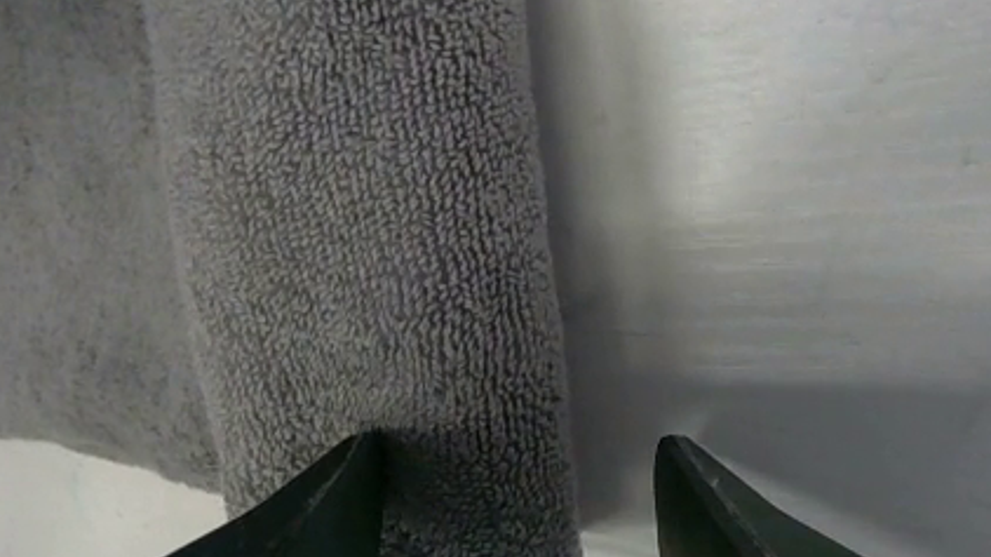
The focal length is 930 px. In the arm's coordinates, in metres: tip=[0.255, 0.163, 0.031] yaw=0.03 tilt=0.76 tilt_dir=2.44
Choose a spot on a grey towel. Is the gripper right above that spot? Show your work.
Grey towel: at (259, 177)
Where the gripper would land: (517, 457)
Gap right in the picture ~ -0.039 m
Gap up in the picture ~ 0.043 m
Picture right, in the arm's axes = (cos(yaw), sin(yaw)) = (cos(0.03), sin(0.03)) = (1.000, 0.030)
Picture up, in the arm's axes = (-sin(yaw), cos(yaw)) = (-0.030, 1.000)
Move = gap right * picture right + gap up * picture up = -0.039 * (1.000, 0.030) + 0.043 * (-0.030, 1.000) = (-0.040, 0.042) m
New position = tip + move = (0.255, 0.163) + (-0.040, 0.042) = (0.215, 0.205) m
Length of the move = sqrt((-0.040)**2 + 0.042**2) = 0.058 m
Lined up (within 0.02 m)? 0.058 >= 0.02, so no
